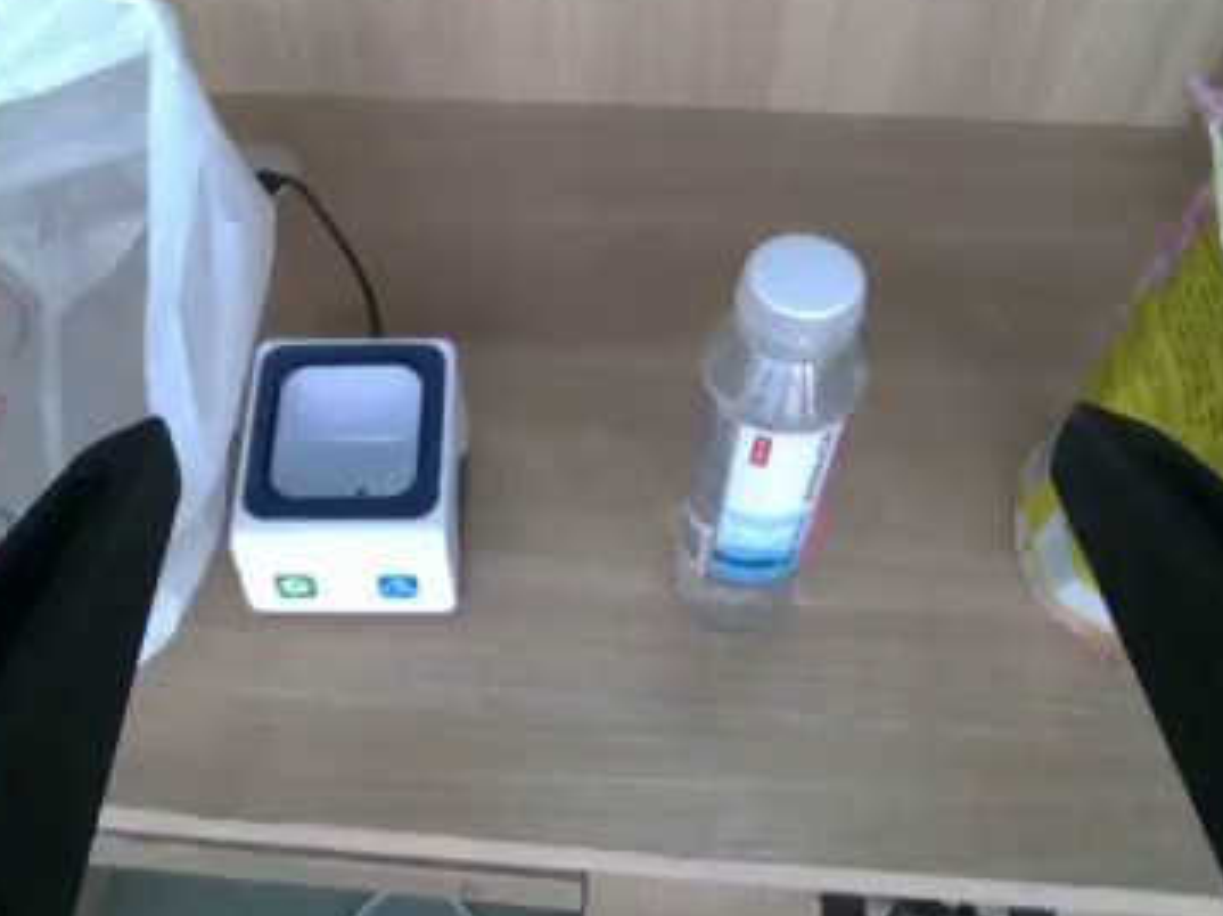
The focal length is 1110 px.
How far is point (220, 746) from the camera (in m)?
0.474
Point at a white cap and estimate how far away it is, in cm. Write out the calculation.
Pixel: (804, 285)
Edge pixels: (739, 293), (862, 293)
Apparent size = 862 − 739 = 123 px
Real size ≈ 3.8 cm
Distance from the camera = focal length × real size ÷ apparent size = 1110 × 3.8 ÷ 123 = 34.3 cm
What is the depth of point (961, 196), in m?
0.672
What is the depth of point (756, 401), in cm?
37.1
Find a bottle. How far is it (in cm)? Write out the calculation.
Pixel: (780, 367)
Edge pixels: (709, 423), (834, 441)
Apparent size = √((834 − 709)² + (441 − 423)²) = 126 px
Real size ≈ 4.3 cm
Distance from the camera = focal length × real size ÷ apparent size = 1110 × 4.3 ÷ 126 = 37.9 cm
